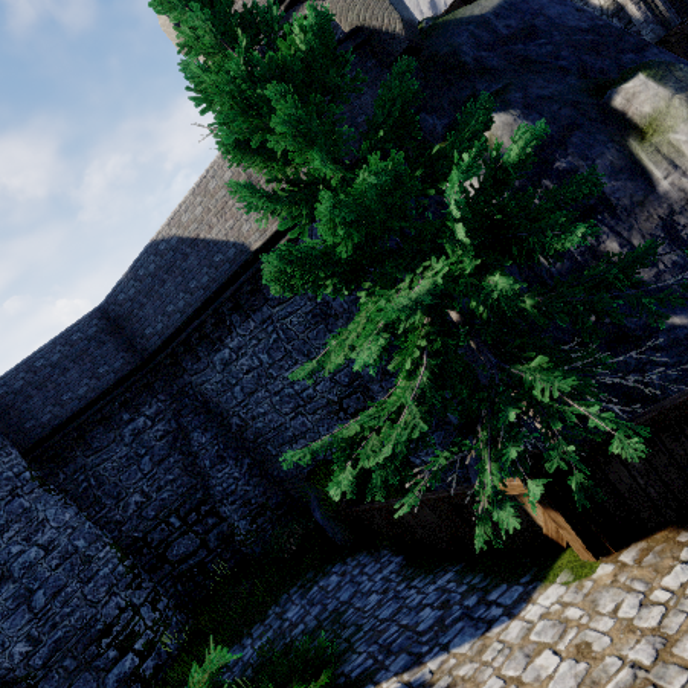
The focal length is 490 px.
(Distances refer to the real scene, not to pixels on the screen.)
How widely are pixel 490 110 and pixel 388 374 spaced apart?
7.54 meters

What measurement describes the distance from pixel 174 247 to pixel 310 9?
9777 mm

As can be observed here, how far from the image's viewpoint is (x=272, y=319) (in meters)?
15.0

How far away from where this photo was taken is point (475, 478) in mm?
11320

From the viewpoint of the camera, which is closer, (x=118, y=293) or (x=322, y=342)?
(x=322, y=342)

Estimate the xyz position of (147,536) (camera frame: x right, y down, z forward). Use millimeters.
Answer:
(-7226, 6980, 17817)

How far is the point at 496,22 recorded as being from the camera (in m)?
12.5

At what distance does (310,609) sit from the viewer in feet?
39.3

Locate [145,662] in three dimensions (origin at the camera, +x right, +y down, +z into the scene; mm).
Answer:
(-5768, 9180, 14272)

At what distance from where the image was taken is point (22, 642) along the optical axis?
13.4 meters

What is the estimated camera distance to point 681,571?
5038 millimetres

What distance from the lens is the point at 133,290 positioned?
53.1 ft

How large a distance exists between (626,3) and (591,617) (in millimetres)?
24620

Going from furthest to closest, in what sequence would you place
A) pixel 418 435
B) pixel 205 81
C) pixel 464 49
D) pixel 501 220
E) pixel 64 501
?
pixel 64 501 > pixel 464 49 > pixel 205 81 > pixel 501 220 > pixel 418 435

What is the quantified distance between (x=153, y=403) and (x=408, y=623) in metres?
13.3

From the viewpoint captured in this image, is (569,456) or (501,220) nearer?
(569,456)

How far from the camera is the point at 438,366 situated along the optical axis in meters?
6.47

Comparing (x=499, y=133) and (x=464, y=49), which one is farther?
(x=464, y=49)

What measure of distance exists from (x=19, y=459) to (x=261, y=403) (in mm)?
7815

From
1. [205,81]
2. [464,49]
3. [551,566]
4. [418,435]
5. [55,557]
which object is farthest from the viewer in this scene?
[55,557]

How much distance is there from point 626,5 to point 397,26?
1536cm

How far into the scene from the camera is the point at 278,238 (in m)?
13.2

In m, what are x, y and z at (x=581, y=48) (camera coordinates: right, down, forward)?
(5.76, -7.22, 11.86)
